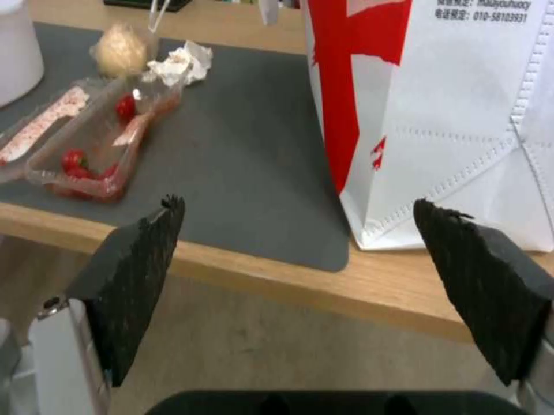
Estimate depth: point (532, 181). Roughly is fine. Use a full sentence.
In this image, the depth of point (532, 181) is roughly 238 mm.
Say the depth of point (121, 210). Roughly is fine. Use a full sentence.
From the look of it, point (121, 210) is 306 mm from the camera.
Guess how far point (377, 98) is from the lens. Roughly is fine. Tell me briefly.
Point (377, 98) lies at roughly 222 mm from the camera.
How much distance separates the camera from point (25, 271)? Roughly is fine. Tell me briefly.
The distance between the lens and point (25, 271) is 1129 mm.
Quick one: depth of point (85, 161)? Roughly is fine. Tell me briefly.
Point (85, 161) is at a depth of 310 mm.
Let me check the distance from point (121, 210) to point (341, 269). Roughly is fine. Use a full sentence.
The direct distance between point (121, 210) and point (341, 269) works out to 241 mm.
Please verify whether the lens is less than 200 mm from point (308, 172). (Y/N)
N
